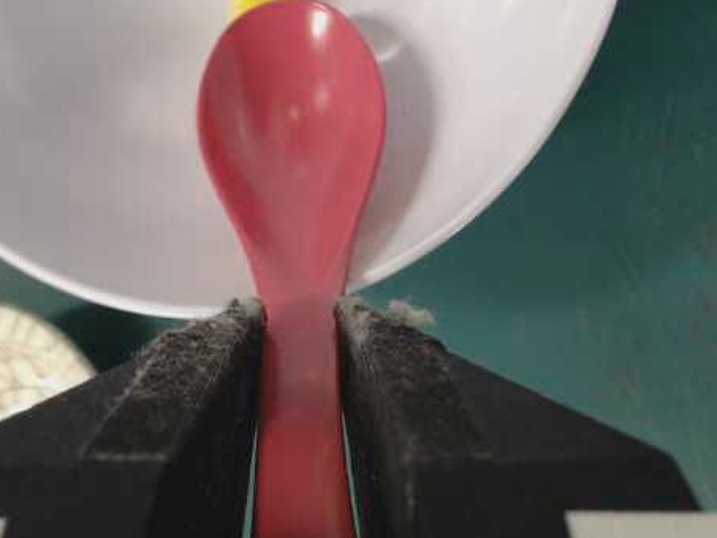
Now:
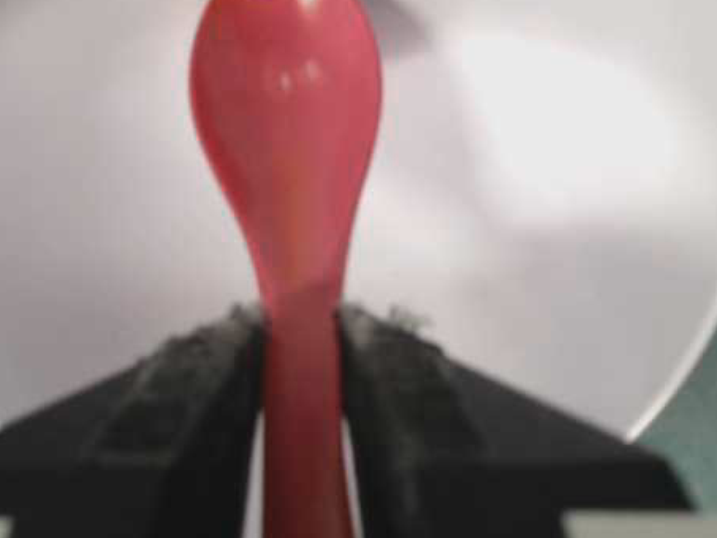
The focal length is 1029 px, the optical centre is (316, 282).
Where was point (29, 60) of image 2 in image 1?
out of view
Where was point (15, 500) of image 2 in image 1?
on the gripper
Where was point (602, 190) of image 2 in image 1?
out of view
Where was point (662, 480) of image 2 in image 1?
on the gripper
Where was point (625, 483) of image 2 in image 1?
on the gripper
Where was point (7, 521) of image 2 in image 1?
on the gripper
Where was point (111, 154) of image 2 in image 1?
out of view
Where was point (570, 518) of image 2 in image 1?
on the gripper
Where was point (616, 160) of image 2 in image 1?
out of view
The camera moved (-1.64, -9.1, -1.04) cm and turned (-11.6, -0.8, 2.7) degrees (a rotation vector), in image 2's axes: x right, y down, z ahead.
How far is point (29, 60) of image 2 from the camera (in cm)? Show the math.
Same point in image 1: out of view, so can't triangulate
Estimated depth ~ 20.9 cm
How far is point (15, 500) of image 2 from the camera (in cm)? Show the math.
Same point in image 1: it moves with the camera, so can't triangulate
Estimated depth ~ 8.1 cm
